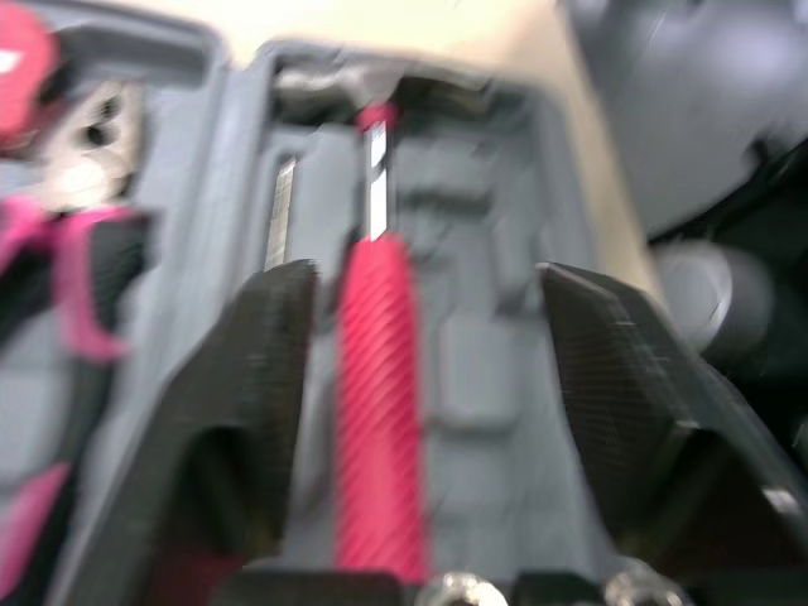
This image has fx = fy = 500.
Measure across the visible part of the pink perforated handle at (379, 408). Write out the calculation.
True size ~ 2.0 cm
Endpoints: (338, 408), (417, 408)
Size in pixels = 417 - 338 = 79 px
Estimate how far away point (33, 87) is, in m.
0.155
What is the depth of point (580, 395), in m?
0.082
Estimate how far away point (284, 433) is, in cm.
7.1
